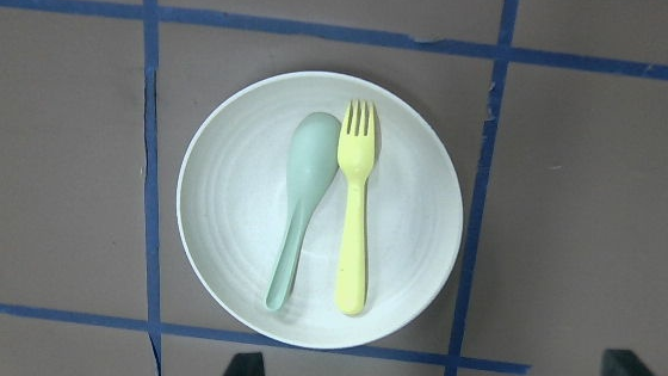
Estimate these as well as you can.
Would the off-white plate go between two walls 10 in apart?
Options: Yes | No
Yes
